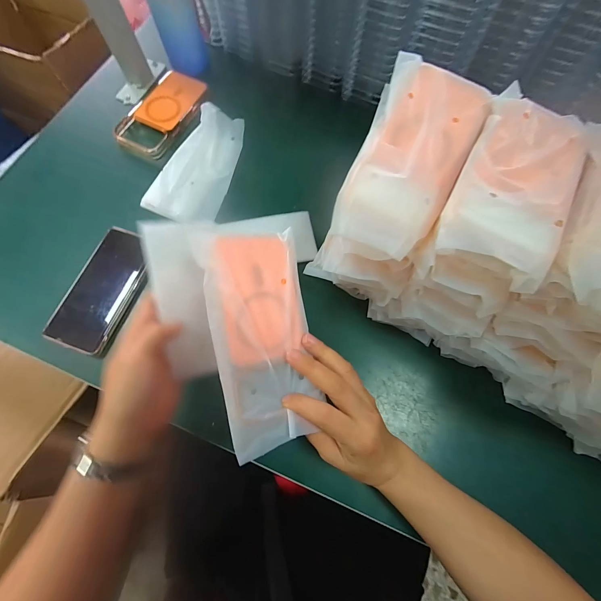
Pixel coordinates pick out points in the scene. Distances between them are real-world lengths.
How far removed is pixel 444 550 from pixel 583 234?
0.290 m

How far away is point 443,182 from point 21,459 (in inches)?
21.33

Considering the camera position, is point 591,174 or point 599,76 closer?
point 591,174

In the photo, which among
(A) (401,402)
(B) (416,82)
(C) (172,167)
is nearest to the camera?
(B) (416,82)

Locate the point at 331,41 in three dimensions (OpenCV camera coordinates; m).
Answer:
(0.046, -0.381, 0.422)

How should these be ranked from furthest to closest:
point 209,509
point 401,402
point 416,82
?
point 209,509
point 401,402
point 416,82

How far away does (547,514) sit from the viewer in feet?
1.395

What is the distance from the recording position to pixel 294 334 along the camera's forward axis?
26.3cm

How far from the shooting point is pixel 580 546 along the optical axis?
0.389 meters

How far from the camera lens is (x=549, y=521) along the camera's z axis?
425 millimetres

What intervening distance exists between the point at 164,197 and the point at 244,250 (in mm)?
226

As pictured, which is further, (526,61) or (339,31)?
(339,31)

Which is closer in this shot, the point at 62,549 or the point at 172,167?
the point at 62,549

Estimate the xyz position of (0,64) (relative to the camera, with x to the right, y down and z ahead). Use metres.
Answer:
(-1.106, -0.870, 1.054)

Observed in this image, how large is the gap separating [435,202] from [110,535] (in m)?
0.410

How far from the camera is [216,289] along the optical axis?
9.38 inches

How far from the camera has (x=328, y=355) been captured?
26.0 cm

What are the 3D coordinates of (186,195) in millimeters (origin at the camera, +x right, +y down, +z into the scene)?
(-161, -149, 405)

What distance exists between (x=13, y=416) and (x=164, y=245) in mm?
321

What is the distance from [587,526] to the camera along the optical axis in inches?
14.77

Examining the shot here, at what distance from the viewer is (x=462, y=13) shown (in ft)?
1.131

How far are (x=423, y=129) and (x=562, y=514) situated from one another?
0.544m

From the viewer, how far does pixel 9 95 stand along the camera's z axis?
3.646 ft
